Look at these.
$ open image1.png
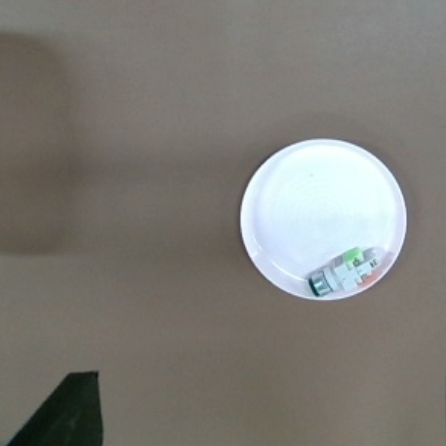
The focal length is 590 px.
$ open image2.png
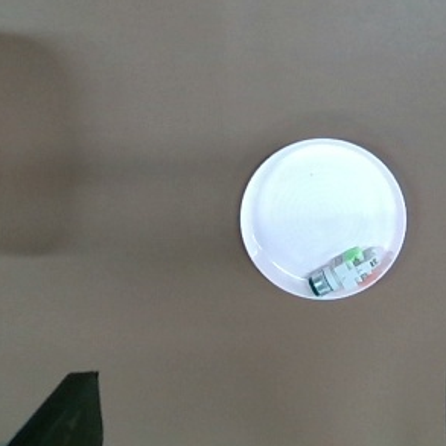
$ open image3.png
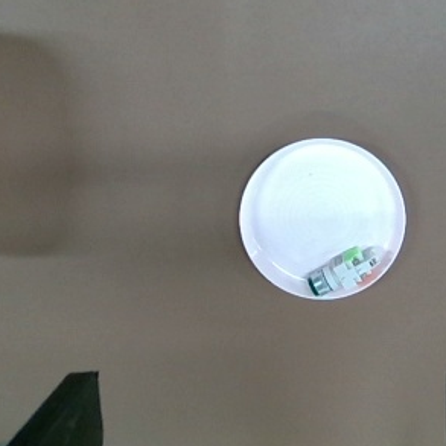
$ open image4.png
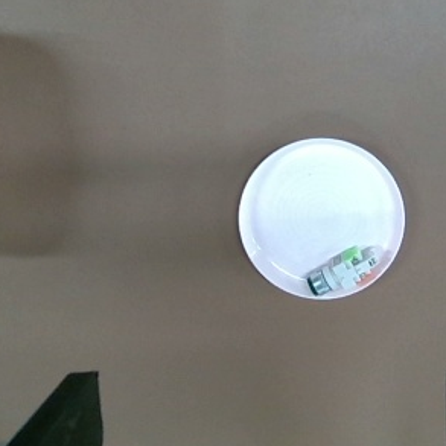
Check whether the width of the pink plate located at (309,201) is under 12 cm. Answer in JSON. {"estimate": false}
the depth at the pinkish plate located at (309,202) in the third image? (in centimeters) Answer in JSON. {"estimate_cm": 66.6}
